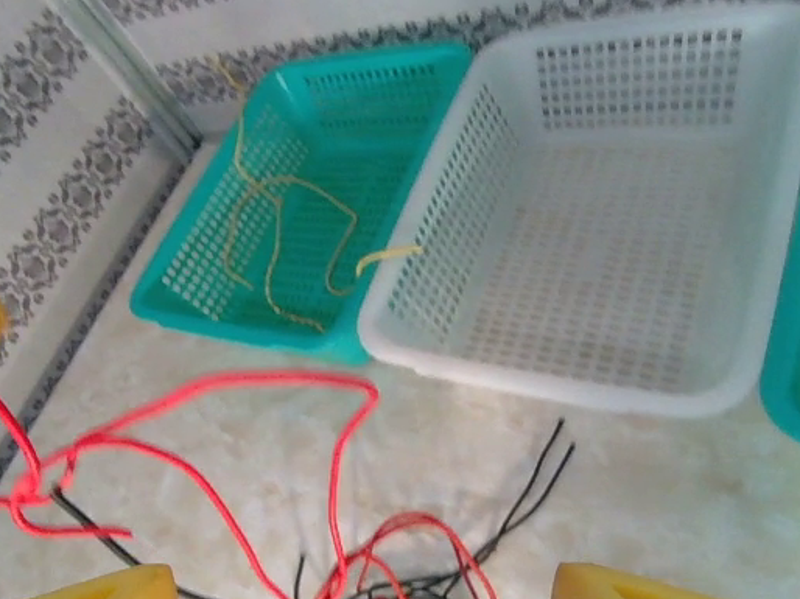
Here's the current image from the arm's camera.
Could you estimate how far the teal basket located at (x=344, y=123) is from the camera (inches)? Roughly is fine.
28

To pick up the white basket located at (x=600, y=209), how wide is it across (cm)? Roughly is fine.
27

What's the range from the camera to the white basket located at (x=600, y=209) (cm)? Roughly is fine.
54

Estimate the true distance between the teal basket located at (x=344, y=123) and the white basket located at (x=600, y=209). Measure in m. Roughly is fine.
0.32

